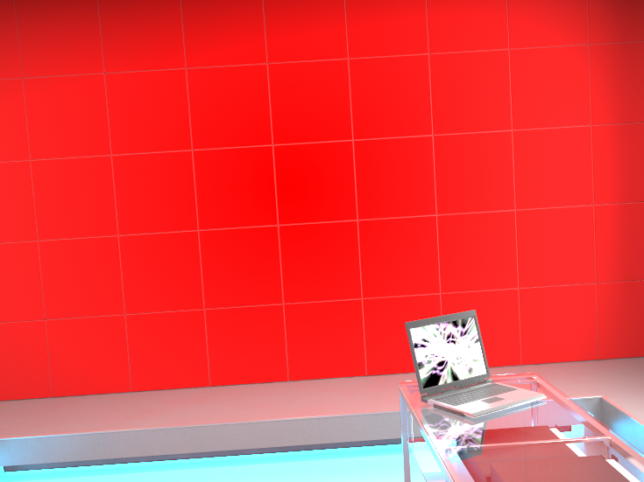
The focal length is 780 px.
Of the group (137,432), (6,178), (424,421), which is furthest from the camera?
(6,178)

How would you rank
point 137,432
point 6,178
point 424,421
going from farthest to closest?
1. point 6,178
2. point 137,432
3. point 424,421

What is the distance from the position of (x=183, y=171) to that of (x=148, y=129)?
0.34m

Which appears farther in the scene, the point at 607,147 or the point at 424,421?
the point at 607,147

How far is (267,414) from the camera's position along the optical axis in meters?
4.25

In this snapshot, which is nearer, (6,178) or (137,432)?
(137,432)

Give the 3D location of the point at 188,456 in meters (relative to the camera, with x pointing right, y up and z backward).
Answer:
(-0.75, -1.21, -4.34)

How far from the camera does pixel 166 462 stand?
14.1 ft

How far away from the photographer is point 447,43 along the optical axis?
4831mm

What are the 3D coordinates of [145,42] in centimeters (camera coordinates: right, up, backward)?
(-108, 121, -475)

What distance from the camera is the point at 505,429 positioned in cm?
243

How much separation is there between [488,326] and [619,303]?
2.81 feet

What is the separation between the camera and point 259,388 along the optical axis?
15.7ft

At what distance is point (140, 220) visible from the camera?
190 inches

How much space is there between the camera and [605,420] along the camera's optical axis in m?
4.17

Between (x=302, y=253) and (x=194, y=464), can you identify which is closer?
(x=194, y=464)

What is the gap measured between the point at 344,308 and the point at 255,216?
81 centimetres

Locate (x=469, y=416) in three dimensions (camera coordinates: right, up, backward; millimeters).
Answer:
(488, -584, -2574)

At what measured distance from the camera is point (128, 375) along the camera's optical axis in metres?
4.89

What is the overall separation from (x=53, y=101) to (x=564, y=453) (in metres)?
3.76

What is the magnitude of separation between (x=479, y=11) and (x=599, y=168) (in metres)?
1.24

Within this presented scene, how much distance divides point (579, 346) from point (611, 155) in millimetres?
1235

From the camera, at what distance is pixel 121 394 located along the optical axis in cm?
485
